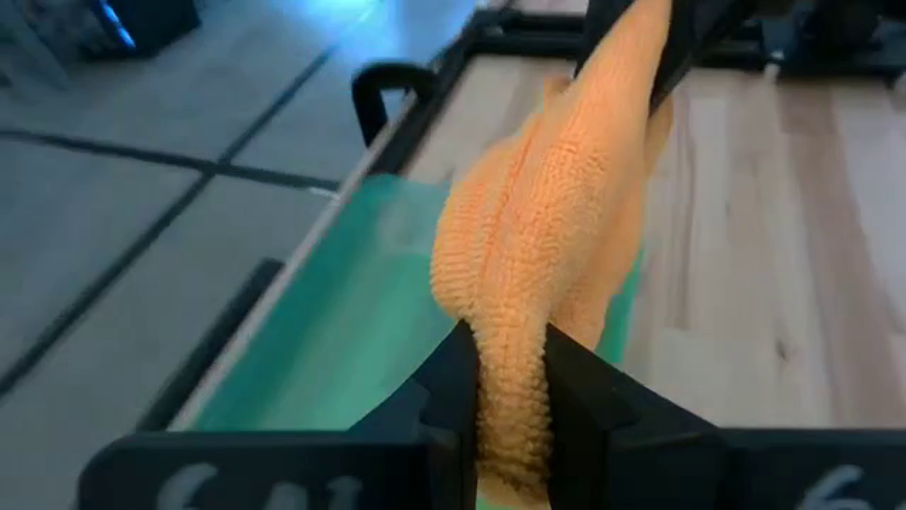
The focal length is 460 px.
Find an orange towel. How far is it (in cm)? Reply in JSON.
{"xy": [540, 225], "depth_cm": 9.8}
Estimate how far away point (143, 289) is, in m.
1.417
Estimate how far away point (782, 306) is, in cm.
27.6
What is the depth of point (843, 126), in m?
0.371
